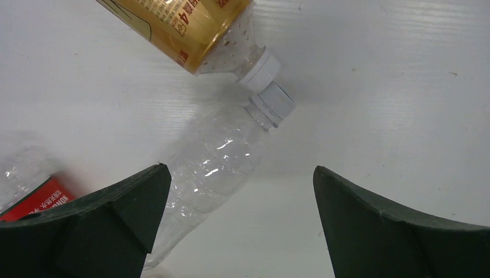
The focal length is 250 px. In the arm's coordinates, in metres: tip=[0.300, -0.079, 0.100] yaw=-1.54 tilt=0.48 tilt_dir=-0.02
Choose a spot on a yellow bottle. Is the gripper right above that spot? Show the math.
Yellow bottle: at (199, 30)
Spot straight below the gripper: (241, 139)
Error right in the picture ≈ -0.023 m
Error up in the picture ≈ 0.076 m
Picture right, in the arm's axes = (cos(yaw), sin(yaw)) = (cos(-1.54), sin(-1.54)) = (0.031, -1.000)
Picture up, in the arm's axes = (-sin(yaw), cos(yaw)) = (1.000, 0.031)
Move = error right × picture right + error up × picture up = -0.023 × (0.031, -1.000) + 0.076 × (1.000, 0.031) = (0.075, 0.025) m
New position = tip + move = (0.300, -0.079) + (0.075, 0.025) = (0.375, -0.054) m
Distance to move = √(0.075² + 0.025²) = 0.079 m
Lined up (within 0.02 m)? 0.079 ≥ 0.02, so no
